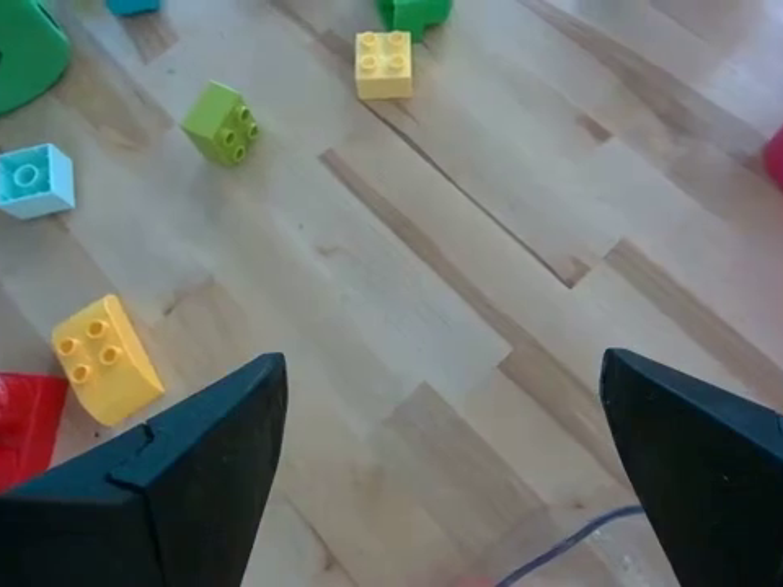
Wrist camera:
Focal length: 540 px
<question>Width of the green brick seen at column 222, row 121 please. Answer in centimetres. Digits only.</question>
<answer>3.7</answer>
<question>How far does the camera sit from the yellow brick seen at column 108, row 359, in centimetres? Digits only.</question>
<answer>26.1</answer>
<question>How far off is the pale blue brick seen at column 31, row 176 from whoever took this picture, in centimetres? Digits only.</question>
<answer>29.6</answer>
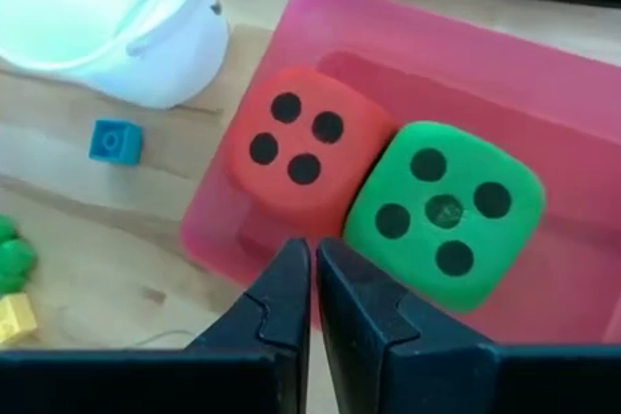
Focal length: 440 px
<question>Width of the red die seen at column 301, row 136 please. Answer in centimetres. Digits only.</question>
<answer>7.9</answer>
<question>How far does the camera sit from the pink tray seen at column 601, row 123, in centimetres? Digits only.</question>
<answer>26.3</answer>
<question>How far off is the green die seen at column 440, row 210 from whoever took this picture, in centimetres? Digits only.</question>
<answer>21.0</answer>
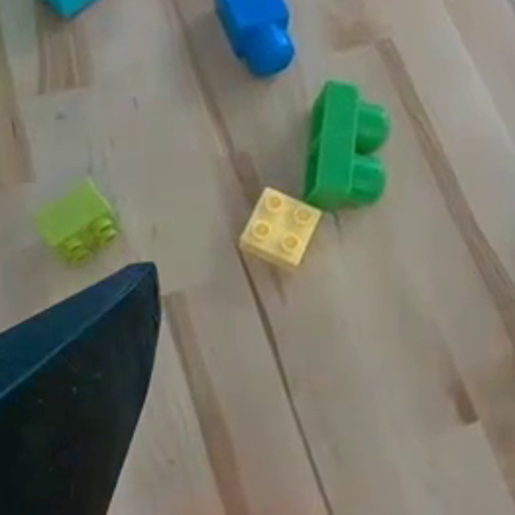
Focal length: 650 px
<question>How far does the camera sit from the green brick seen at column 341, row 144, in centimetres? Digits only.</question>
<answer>33.4</answer>
